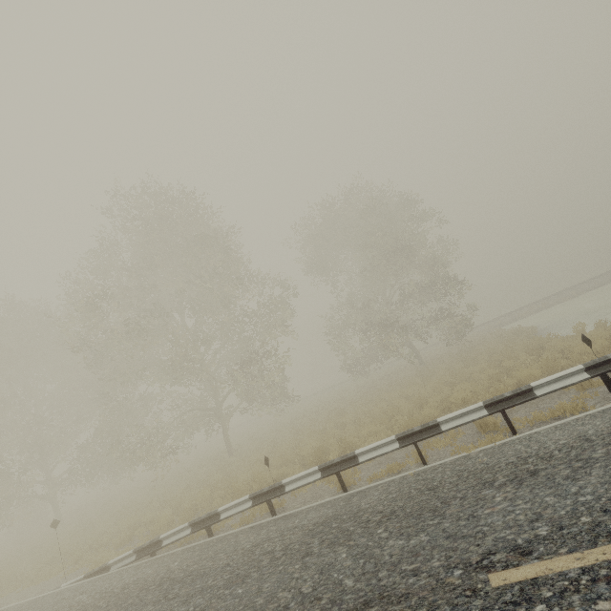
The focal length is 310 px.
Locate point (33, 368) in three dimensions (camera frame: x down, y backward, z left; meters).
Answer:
(5.12, -24.64, 21.91)

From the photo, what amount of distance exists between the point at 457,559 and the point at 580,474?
7.02 ft

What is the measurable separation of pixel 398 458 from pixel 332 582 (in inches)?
183

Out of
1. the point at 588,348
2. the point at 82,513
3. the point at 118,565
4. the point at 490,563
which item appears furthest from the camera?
the point at 82,513

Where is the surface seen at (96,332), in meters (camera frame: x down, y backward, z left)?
(1.67, -18.70, 12.77)

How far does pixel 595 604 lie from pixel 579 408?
516 centimetres

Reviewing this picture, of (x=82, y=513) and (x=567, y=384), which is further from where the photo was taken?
(x=82, y=513)

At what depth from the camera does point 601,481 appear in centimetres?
381

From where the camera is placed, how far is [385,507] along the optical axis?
549cm

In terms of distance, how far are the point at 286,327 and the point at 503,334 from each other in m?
15.6

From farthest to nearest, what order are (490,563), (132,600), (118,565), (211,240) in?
(211,240)
(118,565)
(132,600)
(490,563)

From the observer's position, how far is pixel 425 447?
26.3 ft

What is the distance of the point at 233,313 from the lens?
20.0 metres

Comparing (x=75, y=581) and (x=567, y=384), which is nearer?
(x=567, y=384)

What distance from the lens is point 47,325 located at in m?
22.4

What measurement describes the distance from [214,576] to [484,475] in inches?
203

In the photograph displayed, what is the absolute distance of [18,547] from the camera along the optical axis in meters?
19.5

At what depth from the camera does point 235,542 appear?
22.2 feet

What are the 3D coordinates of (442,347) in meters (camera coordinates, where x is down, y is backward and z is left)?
(4.32, -31.05, -13.92)

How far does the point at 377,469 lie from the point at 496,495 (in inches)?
160

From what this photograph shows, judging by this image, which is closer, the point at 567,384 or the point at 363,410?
the point at 567,384

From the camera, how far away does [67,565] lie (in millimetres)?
11570

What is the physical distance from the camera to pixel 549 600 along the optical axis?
2676 millimetres
